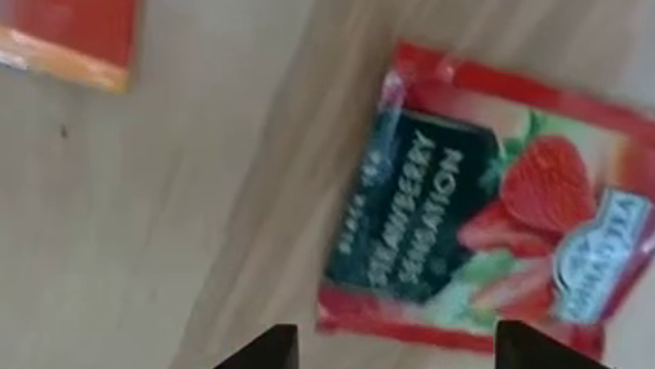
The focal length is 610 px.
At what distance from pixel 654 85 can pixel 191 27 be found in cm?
9.8

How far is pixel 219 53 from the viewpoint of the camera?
0.116 meters

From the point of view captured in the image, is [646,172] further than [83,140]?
Yes

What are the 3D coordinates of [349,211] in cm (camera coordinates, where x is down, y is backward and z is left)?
(0.6, -13.2, -0.5)

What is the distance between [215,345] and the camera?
14.1 cm

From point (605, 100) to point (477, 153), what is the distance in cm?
3.1

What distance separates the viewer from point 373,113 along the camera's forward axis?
0.411 ft

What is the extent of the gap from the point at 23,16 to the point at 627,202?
13.1cm

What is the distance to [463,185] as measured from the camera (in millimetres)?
132

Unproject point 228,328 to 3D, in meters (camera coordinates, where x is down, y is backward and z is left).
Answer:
(0.033, -0.140, 0.023)

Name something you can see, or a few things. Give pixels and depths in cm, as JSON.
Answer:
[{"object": "red tea sachet", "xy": [507, 206], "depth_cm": 13.6}]

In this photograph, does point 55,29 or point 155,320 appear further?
point 155,320

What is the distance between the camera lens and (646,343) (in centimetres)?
16.6

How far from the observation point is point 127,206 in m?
0.124

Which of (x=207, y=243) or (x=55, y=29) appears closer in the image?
(x=55, y=29)

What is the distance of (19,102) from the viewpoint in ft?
0.370

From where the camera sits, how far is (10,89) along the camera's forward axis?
0.112 metres
